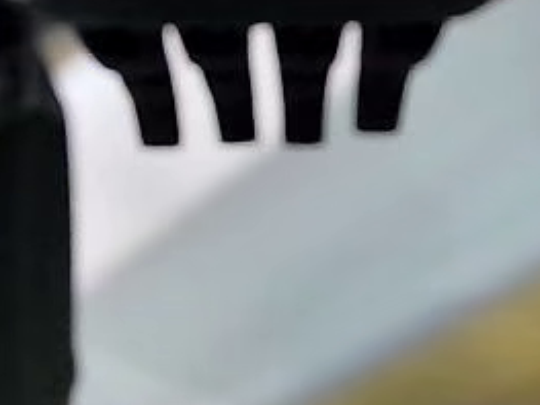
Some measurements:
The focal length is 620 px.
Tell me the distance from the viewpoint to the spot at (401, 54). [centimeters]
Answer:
10.2 cm
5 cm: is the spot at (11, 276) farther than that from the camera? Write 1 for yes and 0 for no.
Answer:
1
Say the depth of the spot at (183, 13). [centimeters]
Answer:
7.1 cm
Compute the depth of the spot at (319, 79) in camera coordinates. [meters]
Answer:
0.113 m
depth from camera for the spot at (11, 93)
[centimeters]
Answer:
7.1 cm
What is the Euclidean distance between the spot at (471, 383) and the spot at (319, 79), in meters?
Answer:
0.316 m
